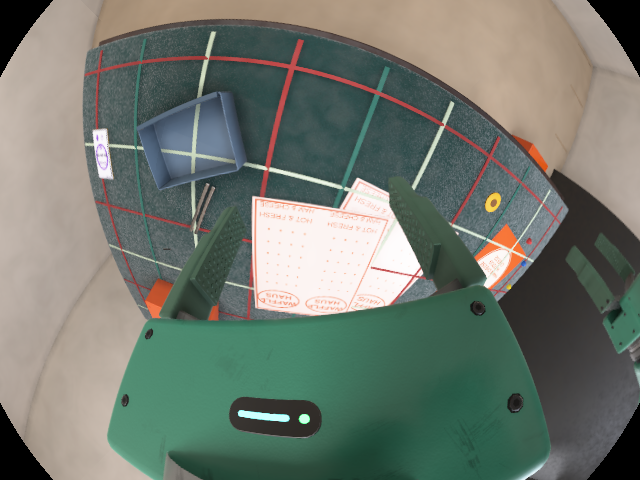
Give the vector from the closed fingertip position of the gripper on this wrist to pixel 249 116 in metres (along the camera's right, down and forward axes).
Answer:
(-0.136, -0.224, 0.226)

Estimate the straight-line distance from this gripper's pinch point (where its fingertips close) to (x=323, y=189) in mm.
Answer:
343

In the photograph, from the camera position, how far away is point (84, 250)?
1106 mm

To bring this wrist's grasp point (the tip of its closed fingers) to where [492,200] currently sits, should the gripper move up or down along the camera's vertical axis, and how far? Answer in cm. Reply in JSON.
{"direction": "up", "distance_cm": 8.8}

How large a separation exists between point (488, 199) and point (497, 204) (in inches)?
1.91

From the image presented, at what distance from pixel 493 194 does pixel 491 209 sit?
50 millimetres

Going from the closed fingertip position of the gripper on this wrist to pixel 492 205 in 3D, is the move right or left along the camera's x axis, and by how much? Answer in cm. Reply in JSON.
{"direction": "right", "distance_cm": 50.2}

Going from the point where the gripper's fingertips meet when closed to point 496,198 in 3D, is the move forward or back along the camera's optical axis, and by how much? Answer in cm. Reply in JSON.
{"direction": "forward", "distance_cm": 32.2}

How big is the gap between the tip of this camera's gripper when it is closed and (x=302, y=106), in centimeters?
32.2

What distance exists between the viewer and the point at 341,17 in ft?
2.148

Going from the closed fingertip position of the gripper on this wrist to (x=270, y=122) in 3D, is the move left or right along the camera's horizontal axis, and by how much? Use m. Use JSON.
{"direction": "left", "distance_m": 0.094}

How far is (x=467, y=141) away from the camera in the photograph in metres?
0.383

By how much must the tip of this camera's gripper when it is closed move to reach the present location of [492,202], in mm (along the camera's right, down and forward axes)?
(497, -83, 329)

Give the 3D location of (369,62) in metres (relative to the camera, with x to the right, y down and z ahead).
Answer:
(0.094, -0.335, 0.305)

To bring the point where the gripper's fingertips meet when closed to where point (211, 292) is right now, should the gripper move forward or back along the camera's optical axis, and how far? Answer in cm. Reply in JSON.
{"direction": "back", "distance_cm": 4.5}

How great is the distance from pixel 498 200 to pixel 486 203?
0.160ft

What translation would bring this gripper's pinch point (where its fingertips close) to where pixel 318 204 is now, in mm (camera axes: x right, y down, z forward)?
(2, -59, 354)

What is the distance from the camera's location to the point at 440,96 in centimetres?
33.3

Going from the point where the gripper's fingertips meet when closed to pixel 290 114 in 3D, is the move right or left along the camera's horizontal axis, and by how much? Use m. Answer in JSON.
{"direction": "left", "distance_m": 0.052}

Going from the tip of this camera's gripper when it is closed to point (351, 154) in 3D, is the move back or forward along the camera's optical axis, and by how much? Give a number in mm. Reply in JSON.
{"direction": "forward", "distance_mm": 281}
